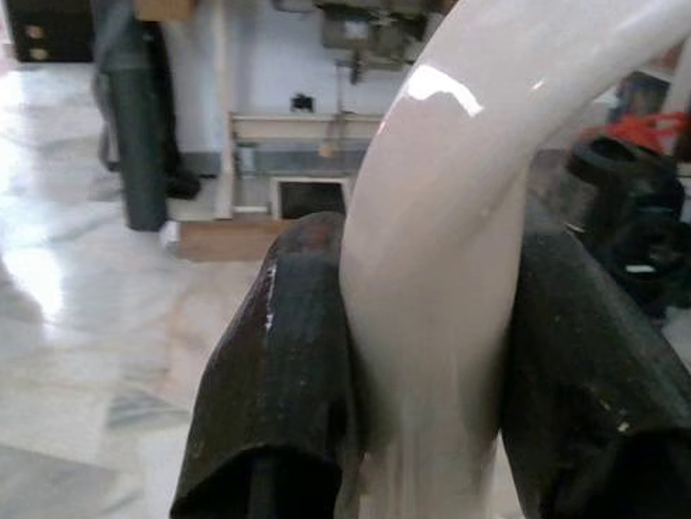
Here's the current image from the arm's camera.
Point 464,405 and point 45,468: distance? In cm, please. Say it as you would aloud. One hundred nine centimetres
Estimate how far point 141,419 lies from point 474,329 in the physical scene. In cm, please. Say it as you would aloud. One hundred eleven centimetres
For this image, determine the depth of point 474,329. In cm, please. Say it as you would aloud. Six centimetres
